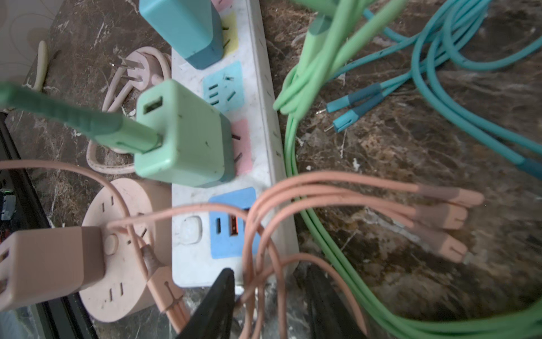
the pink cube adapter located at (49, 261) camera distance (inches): 4.9
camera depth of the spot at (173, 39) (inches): 4.6
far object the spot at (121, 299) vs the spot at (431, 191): spot at (121, 299)
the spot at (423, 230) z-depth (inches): 3.5
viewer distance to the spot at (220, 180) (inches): 4.2
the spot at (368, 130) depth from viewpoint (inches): 4.7
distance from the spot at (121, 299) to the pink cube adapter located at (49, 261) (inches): 2.0
